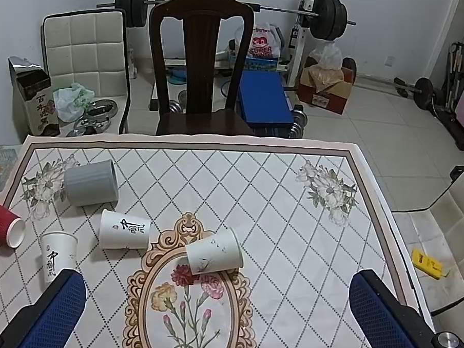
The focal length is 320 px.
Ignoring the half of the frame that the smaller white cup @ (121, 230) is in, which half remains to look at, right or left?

right

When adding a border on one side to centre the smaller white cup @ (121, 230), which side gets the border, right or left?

left

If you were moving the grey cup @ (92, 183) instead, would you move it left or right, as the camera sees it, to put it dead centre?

right

